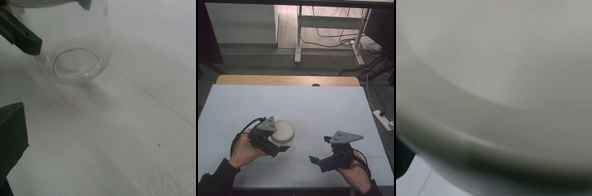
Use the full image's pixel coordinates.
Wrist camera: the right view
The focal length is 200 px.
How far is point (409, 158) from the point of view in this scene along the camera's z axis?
0.083 m

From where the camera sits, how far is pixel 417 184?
0.594 ft

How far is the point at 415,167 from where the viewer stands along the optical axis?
188 mm

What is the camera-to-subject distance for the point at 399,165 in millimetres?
80
